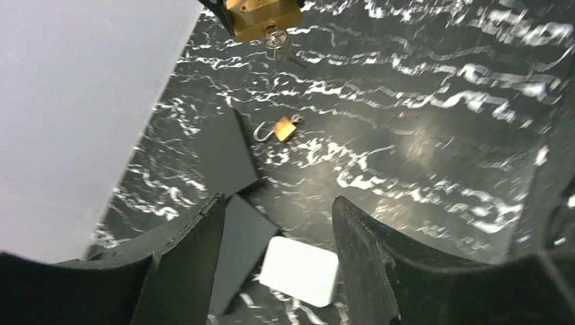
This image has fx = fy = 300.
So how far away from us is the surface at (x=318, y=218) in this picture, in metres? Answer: 0.441
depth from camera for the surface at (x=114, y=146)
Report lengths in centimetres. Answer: 65.5
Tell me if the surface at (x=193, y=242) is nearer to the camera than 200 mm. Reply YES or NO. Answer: YES.
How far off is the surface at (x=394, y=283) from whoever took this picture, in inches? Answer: 2.7
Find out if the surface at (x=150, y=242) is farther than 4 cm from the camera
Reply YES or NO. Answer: YES.
